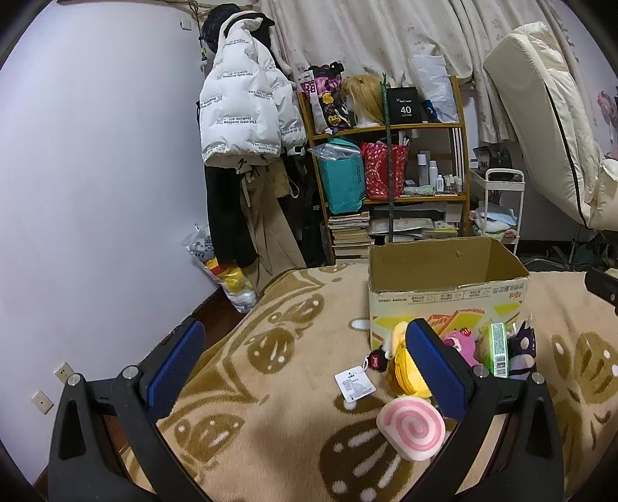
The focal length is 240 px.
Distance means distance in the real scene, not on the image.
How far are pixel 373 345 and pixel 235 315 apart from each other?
1068mm

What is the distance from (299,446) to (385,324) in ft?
0.631

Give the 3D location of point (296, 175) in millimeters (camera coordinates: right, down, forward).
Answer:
(-45, -393, 1192)

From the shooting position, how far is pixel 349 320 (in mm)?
397

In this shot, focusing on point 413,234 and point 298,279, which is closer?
point 298,279

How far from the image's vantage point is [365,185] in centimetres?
100.6

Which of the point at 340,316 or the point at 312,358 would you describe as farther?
the point at 340,316

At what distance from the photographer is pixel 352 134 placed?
3.123 ft

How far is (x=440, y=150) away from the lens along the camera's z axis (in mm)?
1015

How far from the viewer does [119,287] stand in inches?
30.37

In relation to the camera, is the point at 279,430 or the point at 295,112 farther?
the point at 295,112

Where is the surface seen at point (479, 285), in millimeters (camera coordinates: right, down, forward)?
(218, 42, 238)

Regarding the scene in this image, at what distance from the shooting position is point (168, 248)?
0.992m

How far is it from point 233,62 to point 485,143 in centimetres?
121.4

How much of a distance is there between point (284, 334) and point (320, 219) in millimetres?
856

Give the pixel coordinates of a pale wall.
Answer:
(96, 173)

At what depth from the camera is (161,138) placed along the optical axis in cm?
89.3

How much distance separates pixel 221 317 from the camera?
1.234m
